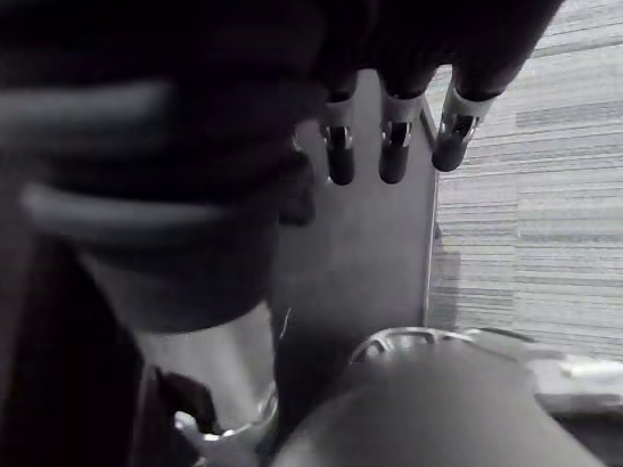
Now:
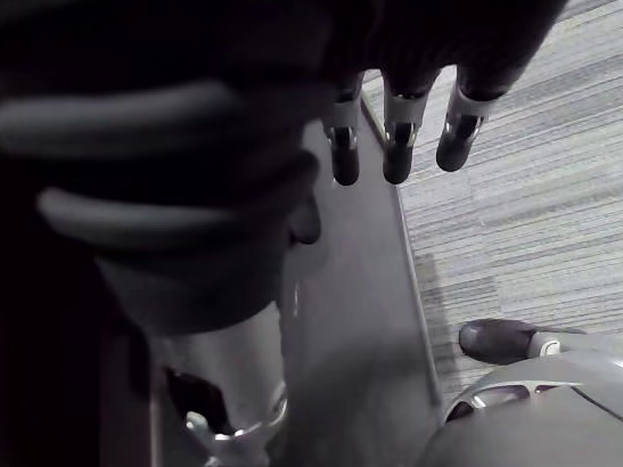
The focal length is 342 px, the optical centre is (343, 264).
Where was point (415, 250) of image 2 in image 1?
[443, 244]
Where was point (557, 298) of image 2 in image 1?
[571, 329]
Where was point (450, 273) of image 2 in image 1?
[472, 277]
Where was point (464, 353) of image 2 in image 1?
hidden
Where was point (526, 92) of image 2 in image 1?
[607, 107]
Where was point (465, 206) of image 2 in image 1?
[506, 214]
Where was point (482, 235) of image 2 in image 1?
[515, 247]
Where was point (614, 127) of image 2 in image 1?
out of view
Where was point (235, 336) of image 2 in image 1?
on the gripper
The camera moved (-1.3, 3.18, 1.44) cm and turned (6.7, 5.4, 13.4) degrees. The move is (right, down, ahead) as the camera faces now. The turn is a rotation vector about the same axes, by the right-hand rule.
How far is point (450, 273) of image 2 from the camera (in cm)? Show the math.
In image 1: (472, 277)
Lens distortion: small
With the camera's turn undone = (472, 277) rotated by (-6.7, -5.4, -13.4) degrees = (441, 290)
Disparity in y = 290 - 273 = 17 px
Pixels from centre = 290 - 264 = 26 px
Depth = (focal length · move down - pixels from centre · move ahead) / disparity = (342 · 3.18 - 26 · 1.44) / 17 = (1087.56 - 37.44) / 17 = 1050.12 / 17 = 61.8 cm
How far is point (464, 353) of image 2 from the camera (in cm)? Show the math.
In image 1: hidden, so can't triangulate
Depth by eye ≈ 59.0 cm
